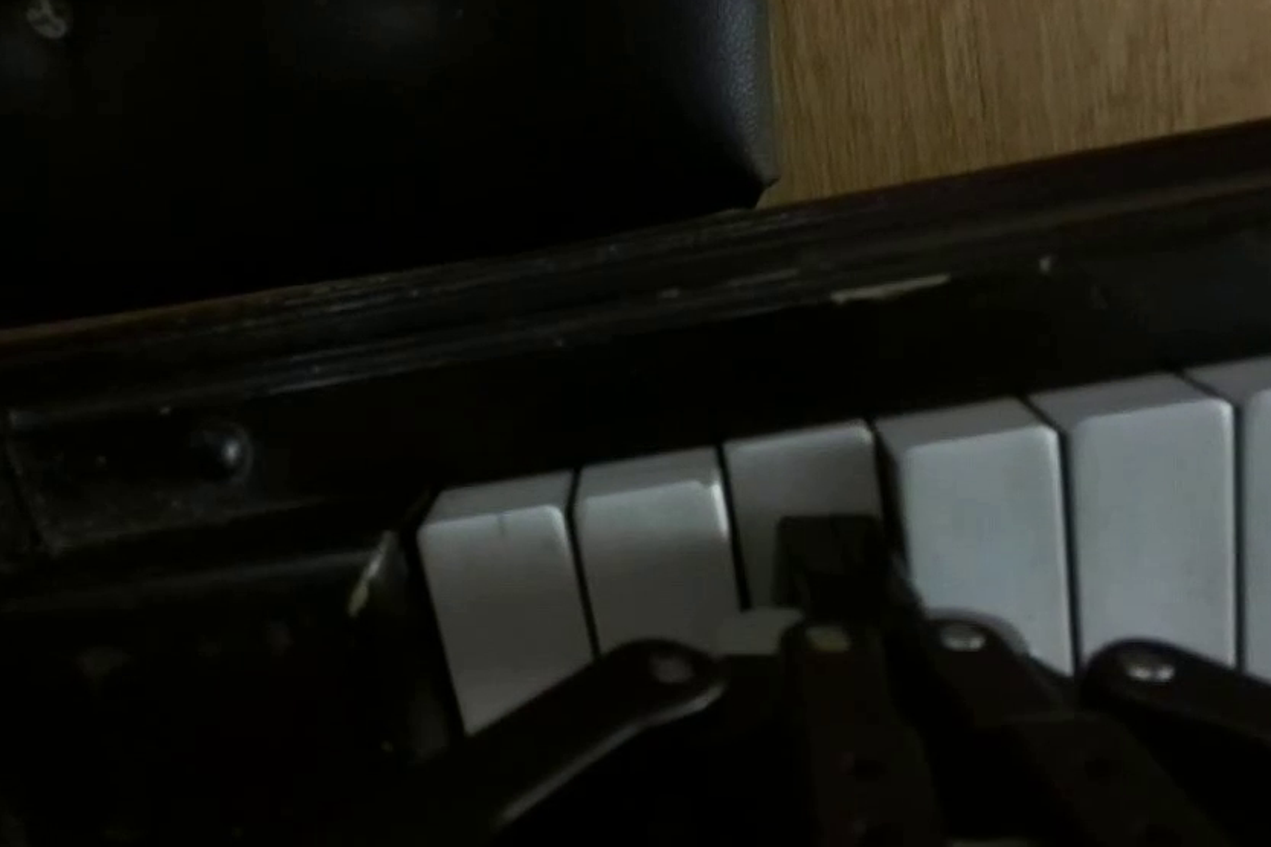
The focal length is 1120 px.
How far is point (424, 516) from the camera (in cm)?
16.8
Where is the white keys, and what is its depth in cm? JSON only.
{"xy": [1161, 533], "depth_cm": 15.9}
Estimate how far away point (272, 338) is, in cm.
18.9
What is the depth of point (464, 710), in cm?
17.1
